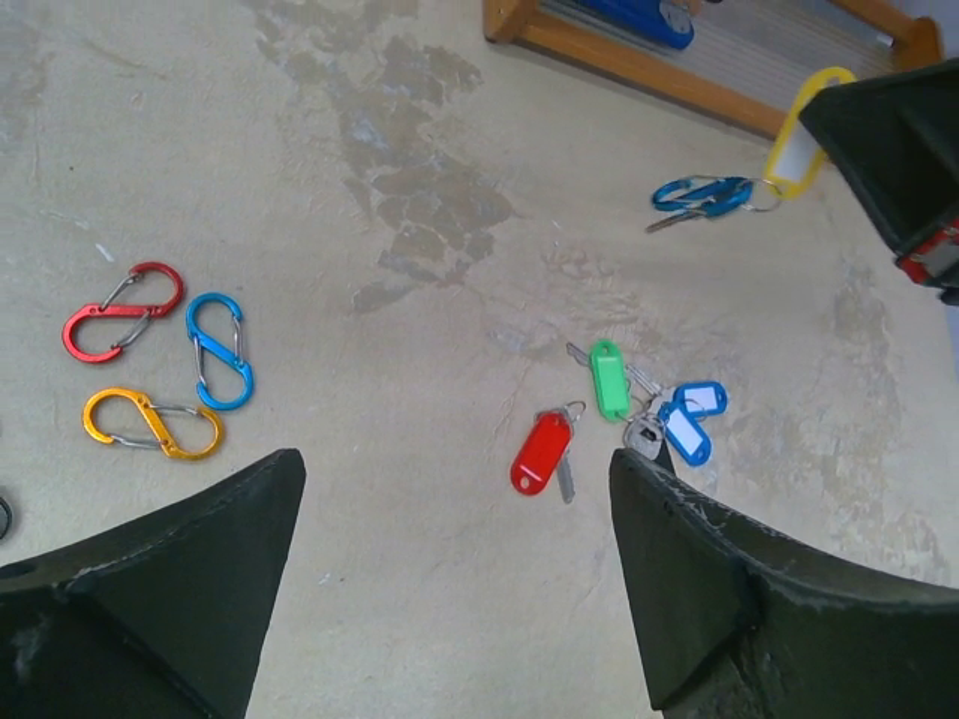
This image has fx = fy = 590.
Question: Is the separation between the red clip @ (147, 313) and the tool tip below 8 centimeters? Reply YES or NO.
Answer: NO.

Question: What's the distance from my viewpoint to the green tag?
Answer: Approx. 34.5 centimeters.

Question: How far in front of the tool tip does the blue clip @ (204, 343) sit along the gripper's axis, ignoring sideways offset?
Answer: Approx. 9.3 centimeters.

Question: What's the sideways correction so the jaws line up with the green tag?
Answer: 8.2 centimeters to the right.

